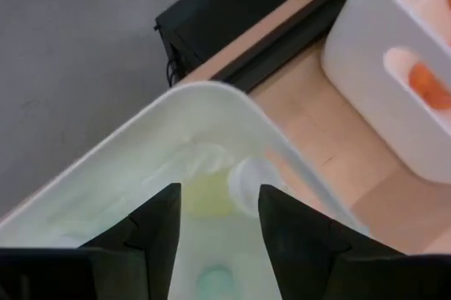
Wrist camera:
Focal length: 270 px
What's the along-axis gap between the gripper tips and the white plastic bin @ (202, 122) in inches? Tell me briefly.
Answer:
Close to 2.0 inches.
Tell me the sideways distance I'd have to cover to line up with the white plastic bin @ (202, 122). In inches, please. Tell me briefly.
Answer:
Looks like 0.3 inches left.
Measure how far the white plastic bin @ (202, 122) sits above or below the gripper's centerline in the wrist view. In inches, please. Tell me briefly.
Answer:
Approximately 0.7 inches up.
